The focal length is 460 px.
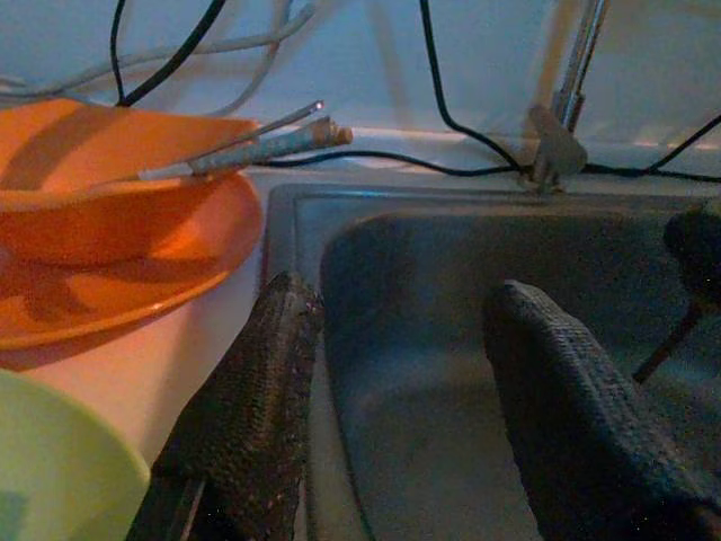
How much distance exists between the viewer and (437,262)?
40.5 cm

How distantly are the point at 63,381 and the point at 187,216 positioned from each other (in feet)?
0.380

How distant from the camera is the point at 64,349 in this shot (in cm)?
19.9

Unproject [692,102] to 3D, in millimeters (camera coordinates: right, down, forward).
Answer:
(350, -183, 482)

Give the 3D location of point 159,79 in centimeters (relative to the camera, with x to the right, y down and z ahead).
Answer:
(-14.9, -14.0, 32.6)

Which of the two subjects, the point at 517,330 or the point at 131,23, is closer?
the point at 517,330

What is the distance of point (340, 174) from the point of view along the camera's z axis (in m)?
0.433

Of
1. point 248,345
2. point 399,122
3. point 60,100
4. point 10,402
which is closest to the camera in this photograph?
point 248,345

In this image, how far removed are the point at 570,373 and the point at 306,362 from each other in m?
0.044

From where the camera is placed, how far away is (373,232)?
1.208 ft

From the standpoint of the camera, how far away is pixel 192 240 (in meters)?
0.283

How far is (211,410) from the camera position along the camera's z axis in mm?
64

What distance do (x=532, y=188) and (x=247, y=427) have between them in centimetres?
43.1

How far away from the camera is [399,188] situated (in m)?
0.406

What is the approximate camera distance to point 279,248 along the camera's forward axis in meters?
0.298

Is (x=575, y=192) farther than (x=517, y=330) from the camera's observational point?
Yes

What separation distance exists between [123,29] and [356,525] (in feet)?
1.285
